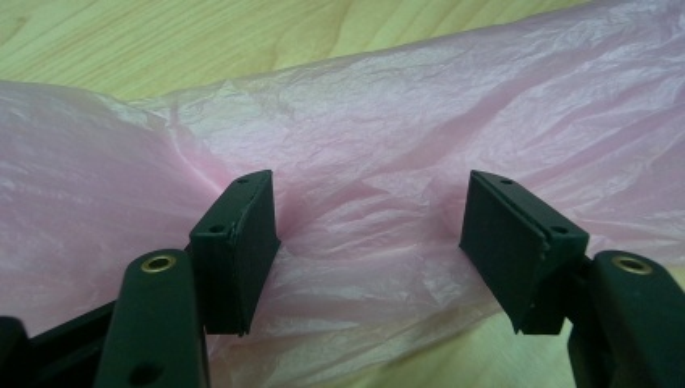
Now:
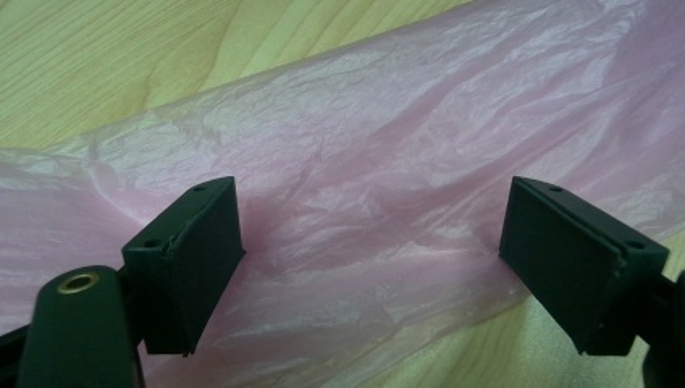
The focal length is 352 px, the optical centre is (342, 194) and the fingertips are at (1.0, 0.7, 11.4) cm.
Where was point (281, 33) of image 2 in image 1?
[399, 20]
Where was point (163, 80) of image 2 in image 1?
[289, 49]
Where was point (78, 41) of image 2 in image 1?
[209, 7]
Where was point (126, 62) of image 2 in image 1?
[254, 29]
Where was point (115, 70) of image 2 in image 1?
[244, 35]
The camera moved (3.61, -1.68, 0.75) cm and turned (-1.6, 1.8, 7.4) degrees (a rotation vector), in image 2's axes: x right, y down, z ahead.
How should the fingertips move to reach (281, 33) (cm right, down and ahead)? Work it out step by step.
In image 1: (399, 20)
Lens distortion: small
With the camera's turn undone = (399, 20) rotated by (1.6, -1.8, -7.4) degrees = (365, 3)
Disparity in x = 365 - 281 = 84 px
Pixels from centre = 365 - 342 = 23 px
Depth = (focal length * move right - pixels from centre * move ahead) / disparity = (352 * 3.61 - 23 * 0.75) / 84 = (1270.72 - 17.25) / 84 = 1253.47 / 84 = 14.9 cm
Right of the camera = (x - centre x) * depth / focal length = (281 - 342) * 14.9 / 352 = -2.6 cm
Down from the camera = (y - centre y) * depth / focal length = (33 - 194) * 14.9 / 352 = -6.8 cm
Offset = (right, down, depth) - fingertips = (-2.6, -6.8, 14.9) - (1.0, 0.7, 11.4) = (-3.6, -7.5, 3.5) cm
Between the fingers? no
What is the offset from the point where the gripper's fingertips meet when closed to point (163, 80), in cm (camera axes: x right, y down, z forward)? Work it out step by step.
In image 1: (289, 49)
Lens distortion: small
With the camera's turn undone = (289, 49) rotated by (1.6, -1.8, -7.4) degrees = (258, 45)
Disparity in x = 258 - 163 = 95 px
Pixels from centre = 258 - 342 = -84 px
Depth = (focal length * move right - pixels from centre * move ahead) / disparity = (352 * 3.61 - (-84) * 0.75) / 95 = (1270.72 - (-63)) / 95 = 1333.72 / 95 = 14.0 cm
Right of the camera = (x - centre x) * depth / focal length = (163 - 342) * 14.0 / 352 = -7.1 cm
Down from the camera = (y - centre y) * depth / focal length = (80 - 194) * 14.0 / 352 = -4.5 cm
Offset = (right, down, depth) - fingertips = (-7.1, -4.5, 14.0) - (1.0, 0.7, 11.4) = (-8.1, -5.2, 2.6) cm
Between the fingers? no
